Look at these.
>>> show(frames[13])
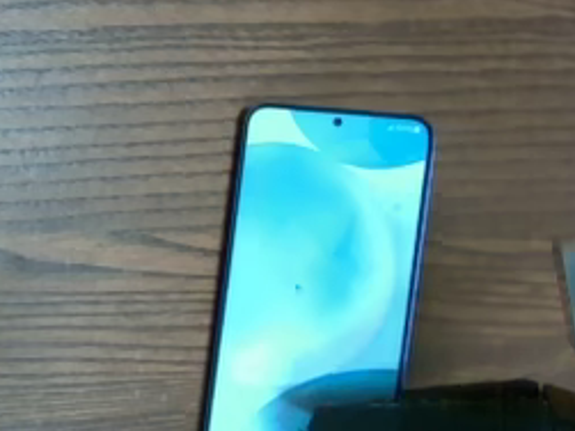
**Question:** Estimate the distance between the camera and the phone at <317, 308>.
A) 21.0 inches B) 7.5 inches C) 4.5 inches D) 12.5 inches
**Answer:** D

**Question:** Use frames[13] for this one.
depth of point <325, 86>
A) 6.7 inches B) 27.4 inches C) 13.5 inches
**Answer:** C

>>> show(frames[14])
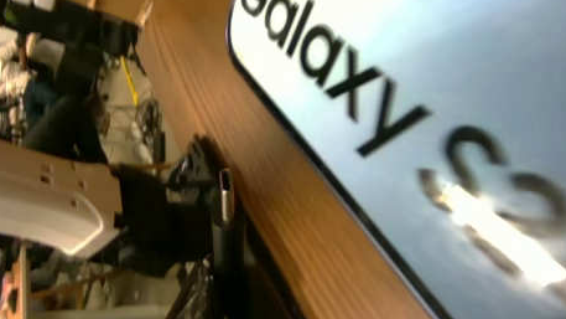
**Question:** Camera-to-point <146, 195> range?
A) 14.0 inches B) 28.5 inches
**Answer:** A

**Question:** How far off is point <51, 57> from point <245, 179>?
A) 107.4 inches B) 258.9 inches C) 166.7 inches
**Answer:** C

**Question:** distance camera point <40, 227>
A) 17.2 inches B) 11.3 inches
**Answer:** B

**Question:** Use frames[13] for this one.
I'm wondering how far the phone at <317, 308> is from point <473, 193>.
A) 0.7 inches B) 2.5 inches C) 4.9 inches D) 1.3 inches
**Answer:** C

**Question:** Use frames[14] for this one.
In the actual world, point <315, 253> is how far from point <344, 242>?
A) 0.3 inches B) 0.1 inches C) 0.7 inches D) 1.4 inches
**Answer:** D

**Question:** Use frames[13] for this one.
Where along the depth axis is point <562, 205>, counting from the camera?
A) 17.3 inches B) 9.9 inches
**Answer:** A

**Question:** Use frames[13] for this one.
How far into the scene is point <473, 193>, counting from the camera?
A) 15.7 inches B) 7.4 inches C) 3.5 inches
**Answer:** A

